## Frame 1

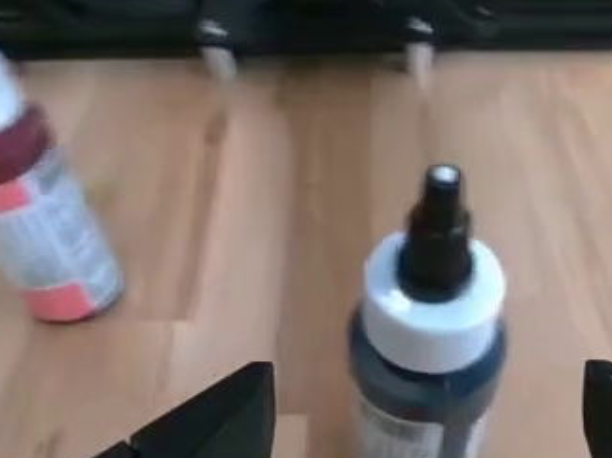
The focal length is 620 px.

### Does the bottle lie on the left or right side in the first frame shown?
right

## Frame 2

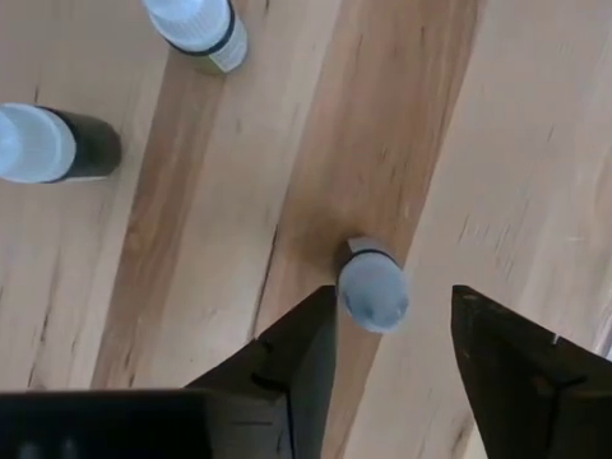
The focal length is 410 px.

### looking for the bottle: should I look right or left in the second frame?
left

